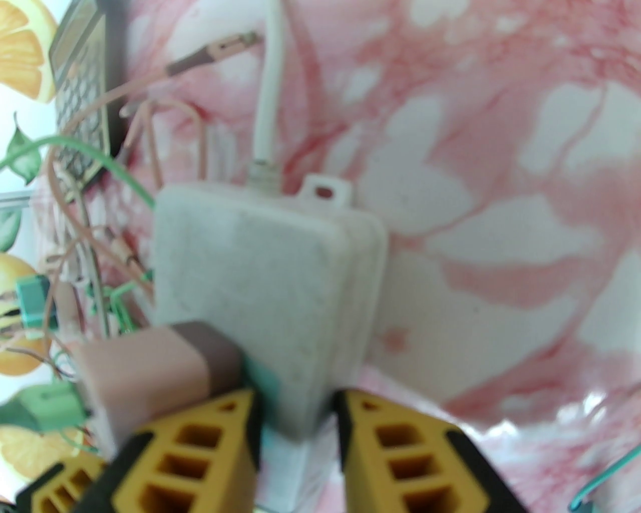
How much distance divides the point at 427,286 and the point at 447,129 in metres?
0.044

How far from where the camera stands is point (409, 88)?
0.276 feet

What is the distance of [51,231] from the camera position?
0.372m

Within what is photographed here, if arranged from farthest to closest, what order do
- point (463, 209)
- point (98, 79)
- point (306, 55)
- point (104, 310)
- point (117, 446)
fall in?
point (104, 310)
point (98, 79)
point (306, 55)
point (463, 209)
point (117, 446)

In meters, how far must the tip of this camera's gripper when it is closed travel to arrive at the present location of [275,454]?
0.024

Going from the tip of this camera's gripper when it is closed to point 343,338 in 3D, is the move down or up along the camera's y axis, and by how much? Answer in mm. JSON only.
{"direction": "up", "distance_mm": 24}

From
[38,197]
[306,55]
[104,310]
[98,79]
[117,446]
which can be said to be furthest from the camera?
[38,197]

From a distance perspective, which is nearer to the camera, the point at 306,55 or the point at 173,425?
the point at 173,425

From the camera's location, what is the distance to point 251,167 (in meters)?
0.100

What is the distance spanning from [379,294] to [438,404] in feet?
0.138

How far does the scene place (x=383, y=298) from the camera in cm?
9.8

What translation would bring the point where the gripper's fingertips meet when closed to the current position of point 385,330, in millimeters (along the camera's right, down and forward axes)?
(24, -22, 9)

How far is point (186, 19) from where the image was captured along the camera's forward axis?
140 mm

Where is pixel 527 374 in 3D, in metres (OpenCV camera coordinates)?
(0.065, 0.038, 0.072)

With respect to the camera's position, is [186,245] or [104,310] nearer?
[186,245]

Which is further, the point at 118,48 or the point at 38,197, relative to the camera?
the point at 38,197

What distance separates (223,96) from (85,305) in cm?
28.0

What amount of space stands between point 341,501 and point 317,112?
165mm

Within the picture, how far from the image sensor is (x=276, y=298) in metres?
0.083

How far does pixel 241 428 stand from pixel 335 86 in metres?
0.100

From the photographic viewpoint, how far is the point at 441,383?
8.9 centimetres

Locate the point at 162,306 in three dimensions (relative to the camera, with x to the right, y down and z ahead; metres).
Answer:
(-0.052, 0.024, 0.118)

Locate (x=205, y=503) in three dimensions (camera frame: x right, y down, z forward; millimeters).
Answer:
(-16, 44, 40)

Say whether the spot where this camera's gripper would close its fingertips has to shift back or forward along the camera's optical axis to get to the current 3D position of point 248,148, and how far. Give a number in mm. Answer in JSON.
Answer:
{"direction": "forward", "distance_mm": 33}

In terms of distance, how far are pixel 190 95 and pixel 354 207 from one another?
100 mm

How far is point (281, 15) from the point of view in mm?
105

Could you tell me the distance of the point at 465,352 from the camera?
0.084 m
